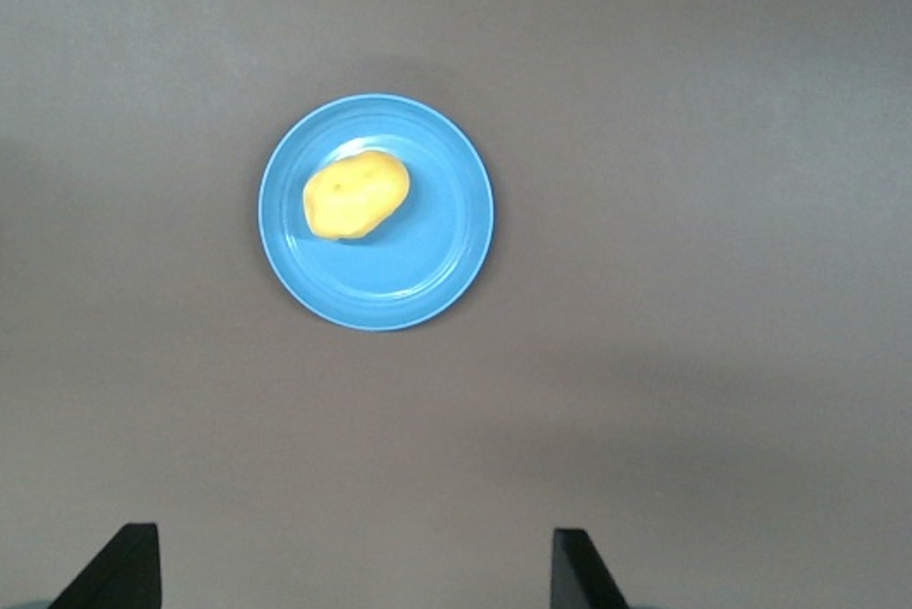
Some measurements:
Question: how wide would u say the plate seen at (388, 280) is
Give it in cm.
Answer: 20.2 cm

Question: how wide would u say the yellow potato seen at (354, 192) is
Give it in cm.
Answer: 6.1 cm

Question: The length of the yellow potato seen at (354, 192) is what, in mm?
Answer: 88 mm

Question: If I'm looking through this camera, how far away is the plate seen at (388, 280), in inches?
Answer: 23.3 in

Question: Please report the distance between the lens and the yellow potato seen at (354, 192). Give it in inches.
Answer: 21.0 in

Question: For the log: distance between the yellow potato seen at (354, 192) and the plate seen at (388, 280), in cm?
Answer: 9.4 cm

